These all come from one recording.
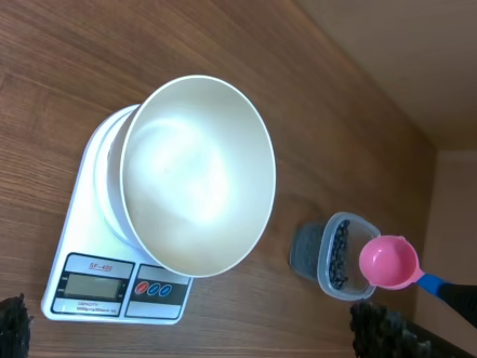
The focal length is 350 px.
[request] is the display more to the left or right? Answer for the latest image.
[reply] left
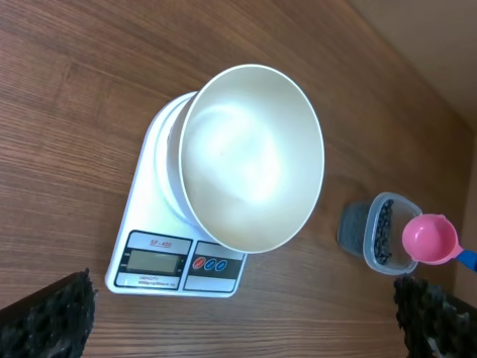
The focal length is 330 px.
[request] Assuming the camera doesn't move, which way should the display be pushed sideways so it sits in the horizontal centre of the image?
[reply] right
